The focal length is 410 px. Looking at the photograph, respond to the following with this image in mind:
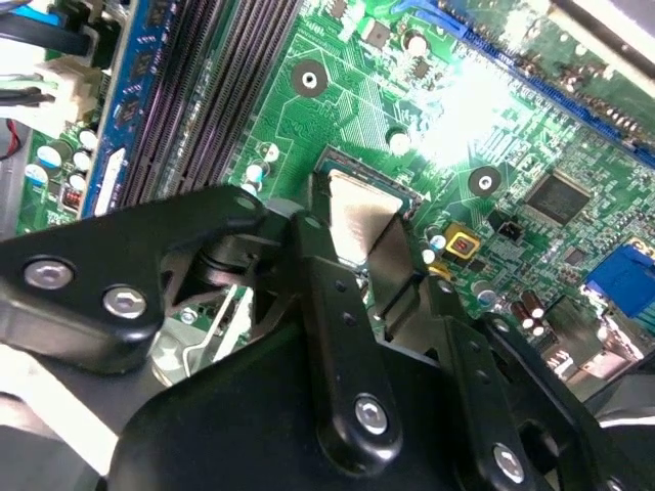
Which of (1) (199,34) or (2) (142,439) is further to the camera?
(1) (199,34)

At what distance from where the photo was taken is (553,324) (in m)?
0.180

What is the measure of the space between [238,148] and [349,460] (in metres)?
0.117

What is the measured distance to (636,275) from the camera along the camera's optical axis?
15.5 centimetres

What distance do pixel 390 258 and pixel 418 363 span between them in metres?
0.059

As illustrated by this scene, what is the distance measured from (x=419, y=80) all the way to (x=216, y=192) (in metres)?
0.079

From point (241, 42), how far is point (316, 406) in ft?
0.370

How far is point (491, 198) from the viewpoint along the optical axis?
0.157m

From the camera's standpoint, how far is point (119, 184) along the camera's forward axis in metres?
0.144

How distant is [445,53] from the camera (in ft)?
0.430

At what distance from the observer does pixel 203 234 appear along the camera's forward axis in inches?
3.56

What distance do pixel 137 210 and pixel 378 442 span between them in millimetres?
65

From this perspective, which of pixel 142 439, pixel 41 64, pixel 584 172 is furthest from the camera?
pixel 584 172

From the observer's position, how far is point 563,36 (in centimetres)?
6.8

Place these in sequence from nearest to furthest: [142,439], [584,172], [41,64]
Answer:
[142,439], [41,64], [584,172]

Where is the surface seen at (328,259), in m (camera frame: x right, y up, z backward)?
(0.000, -0.004, -0.101)

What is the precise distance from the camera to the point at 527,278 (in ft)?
0.577

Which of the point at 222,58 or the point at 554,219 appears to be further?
the point at 554,219

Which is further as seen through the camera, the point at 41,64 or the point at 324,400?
the point at 41,64

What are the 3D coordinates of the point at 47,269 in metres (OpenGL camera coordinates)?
(-0.044, -0.004, -0.063)

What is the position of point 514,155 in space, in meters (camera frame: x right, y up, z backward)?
(0.069, 0.032, -0.148)

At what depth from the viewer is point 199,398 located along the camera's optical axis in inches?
2.37

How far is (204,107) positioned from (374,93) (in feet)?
0.192
